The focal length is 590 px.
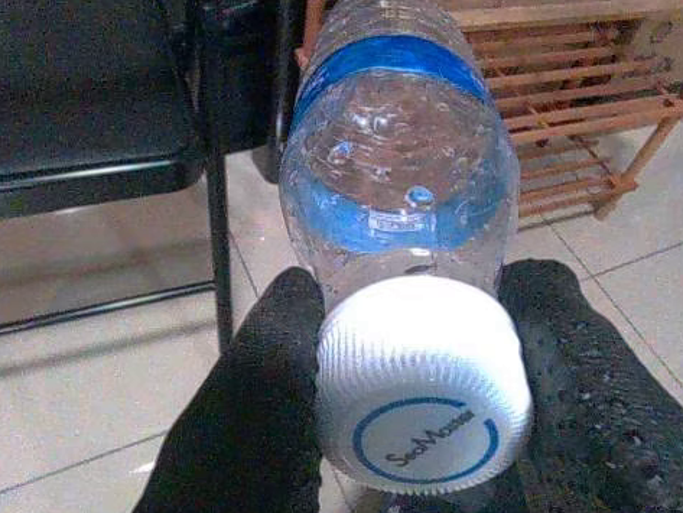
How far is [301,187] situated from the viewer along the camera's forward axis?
0.105 meters

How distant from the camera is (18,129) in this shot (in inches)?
20.38

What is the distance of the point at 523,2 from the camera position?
603 mm

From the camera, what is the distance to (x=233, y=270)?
2.904ft

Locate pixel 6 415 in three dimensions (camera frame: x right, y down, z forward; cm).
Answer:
(-41.4, 19.7, 73.4)

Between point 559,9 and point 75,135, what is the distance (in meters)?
0.500

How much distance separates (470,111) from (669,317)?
39.54 inches

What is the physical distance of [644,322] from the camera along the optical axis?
3.073 feet

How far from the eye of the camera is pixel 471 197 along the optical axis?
0.310ft

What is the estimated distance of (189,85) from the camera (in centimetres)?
57.7

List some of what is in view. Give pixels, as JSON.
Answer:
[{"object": "clear plastic bottle", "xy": [400, 151]}]

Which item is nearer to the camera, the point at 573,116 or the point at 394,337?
the point at 394,337

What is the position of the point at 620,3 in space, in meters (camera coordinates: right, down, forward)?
(0.312, -0.283, 0.637)

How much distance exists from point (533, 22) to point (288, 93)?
14.91 inches

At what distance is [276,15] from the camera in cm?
78.7

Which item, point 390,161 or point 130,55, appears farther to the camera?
point 130,55

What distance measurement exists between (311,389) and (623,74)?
108.1 centimetres

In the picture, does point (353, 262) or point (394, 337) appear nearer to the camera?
point (394, 337)
